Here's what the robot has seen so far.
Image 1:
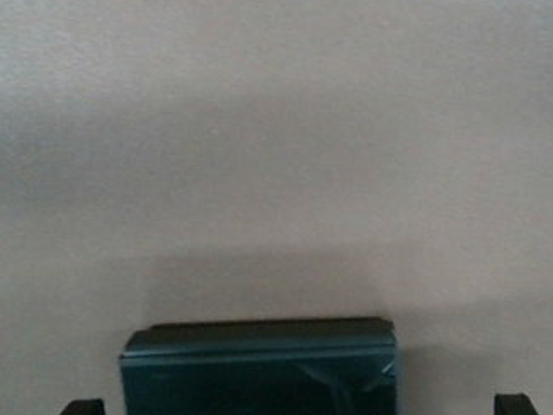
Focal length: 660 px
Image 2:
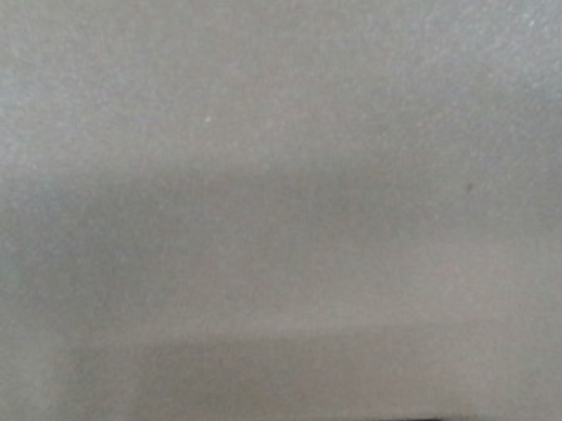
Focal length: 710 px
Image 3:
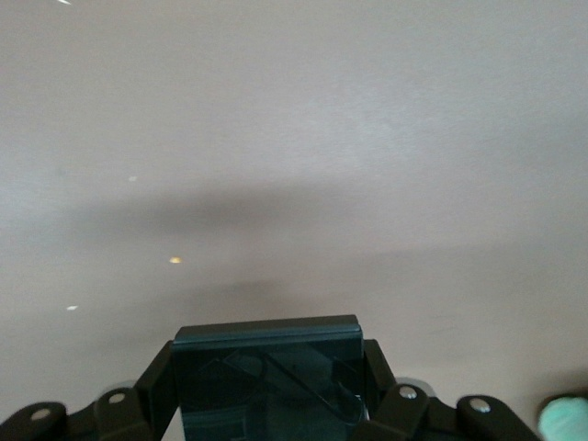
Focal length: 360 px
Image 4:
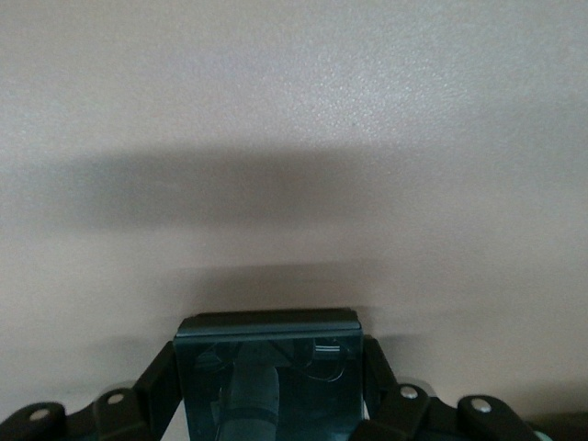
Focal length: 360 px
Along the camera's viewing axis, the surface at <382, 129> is 12.8 cm out.
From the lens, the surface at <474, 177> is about 13.2 cm away.
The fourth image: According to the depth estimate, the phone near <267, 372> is 13.3 cm from the camera.
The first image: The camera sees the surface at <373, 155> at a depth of 16.5 cm.
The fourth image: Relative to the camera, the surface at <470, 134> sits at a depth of 12.8 cm.
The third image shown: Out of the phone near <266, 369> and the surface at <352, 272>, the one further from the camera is the surface at <352, 272>.
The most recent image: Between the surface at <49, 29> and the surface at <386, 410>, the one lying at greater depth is the surface at <49, 29>.
